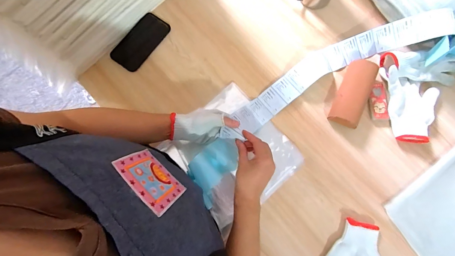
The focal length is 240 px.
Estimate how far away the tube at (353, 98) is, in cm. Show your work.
Opposite edges: (367, 59), (341, 124)
True size ~ 16.0 cm
Size in pixels = sqrt((367 - 341)**2 + (124 - 59)**2) = 70 px
Depth = focal length * true size / size in pixels = 240 * 16.0 / 70 = 54.9 cm
